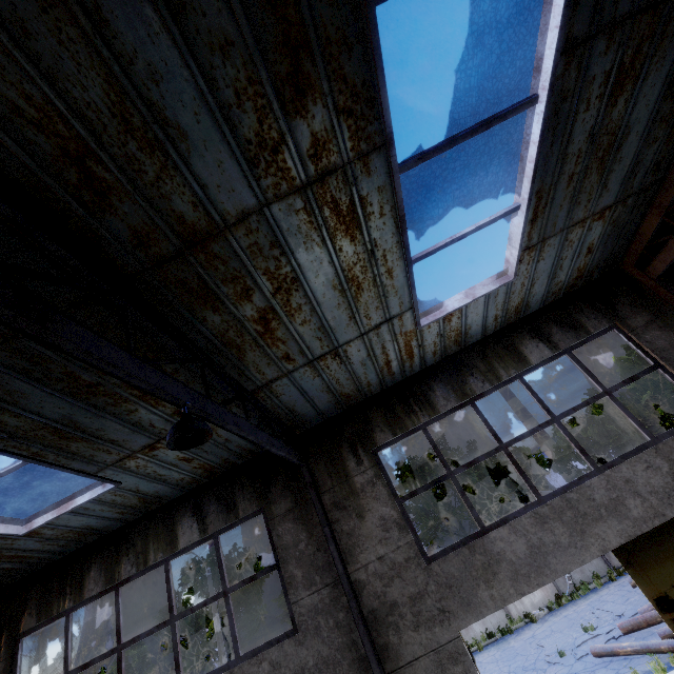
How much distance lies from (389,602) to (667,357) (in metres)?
6.67

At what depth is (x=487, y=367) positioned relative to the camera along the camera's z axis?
7000 mm

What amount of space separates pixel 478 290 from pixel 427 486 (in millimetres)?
3738

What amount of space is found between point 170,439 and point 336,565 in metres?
4.10

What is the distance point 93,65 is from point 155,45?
447 millimetres

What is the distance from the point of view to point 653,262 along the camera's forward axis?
6.63 m

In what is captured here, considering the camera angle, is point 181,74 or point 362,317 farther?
point 362,317

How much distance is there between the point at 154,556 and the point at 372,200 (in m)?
7.80

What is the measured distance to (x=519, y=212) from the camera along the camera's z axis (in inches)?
200

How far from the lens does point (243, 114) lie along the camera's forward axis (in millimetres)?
2861

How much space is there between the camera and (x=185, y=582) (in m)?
24.2

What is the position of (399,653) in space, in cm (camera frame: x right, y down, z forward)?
(97, 488, 520)

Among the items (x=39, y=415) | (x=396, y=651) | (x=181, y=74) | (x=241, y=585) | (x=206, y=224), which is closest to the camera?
(x=181, y=74)

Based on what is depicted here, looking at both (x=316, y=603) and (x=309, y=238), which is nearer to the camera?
(x=309, y=238)

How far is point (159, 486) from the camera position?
21.9 feet

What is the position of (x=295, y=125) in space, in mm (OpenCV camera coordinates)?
(-379, -1923, 3068)

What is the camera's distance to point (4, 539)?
5.98 metres

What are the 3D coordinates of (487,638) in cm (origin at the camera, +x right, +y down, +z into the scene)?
(769, 1546, 1727)

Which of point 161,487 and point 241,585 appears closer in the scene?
point 241,585

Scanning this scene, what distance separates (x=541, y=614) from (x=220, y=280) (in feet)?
72.5

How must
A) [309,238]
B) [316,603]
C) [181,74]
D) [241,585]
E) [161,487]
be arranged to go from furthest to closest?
[161,487], [241,585], [316,603], [309,238], [181,74]

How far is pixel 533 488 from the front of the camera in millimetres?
5859

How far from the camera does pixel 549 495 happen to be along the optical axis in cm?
575
